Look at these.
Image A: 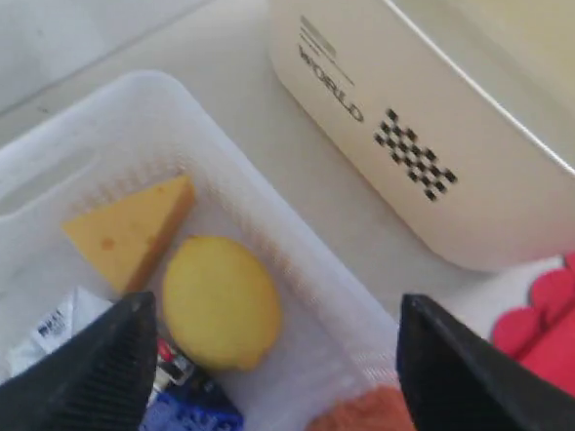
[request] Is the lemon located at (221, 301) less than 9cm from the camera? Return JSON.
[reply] {"answer": false}
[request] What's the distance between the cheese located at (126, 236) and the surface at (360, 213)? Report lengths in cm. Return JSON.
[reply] {"answer_cm": 13.6}
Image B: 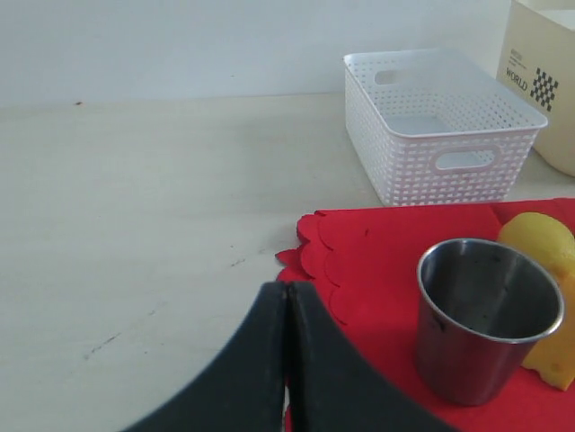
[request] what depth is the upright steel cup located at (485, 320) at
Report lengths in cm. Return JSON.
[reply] {"answer_cm": 29.7}
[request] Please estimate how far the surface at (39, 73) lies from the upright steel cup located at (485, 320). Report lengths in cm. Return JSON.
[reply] {"answer_cm": 63.3}
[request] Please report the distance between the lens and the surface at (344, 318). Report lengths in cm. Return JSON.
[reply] {"answer_cm": 33.2}
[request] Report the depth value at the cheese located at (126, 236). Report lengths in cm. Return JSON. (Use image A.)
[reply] {"answer_cm": 24.3}
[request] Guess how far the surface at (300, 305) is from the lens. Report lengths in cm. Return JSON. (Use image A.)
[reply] {"answer_cm": 27.0}
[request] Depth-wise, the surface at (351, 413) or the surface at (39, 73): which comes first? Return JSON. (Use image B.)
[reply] {"answer": "surface at (351, 413)"}
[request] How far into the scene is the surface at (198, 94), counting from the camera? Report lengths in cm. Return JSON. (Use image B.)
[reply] {"answer_cm": 66.2}
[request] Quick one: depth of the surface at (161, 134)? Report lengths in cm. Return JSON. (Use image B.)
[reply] {"answer_cm": 57.5}
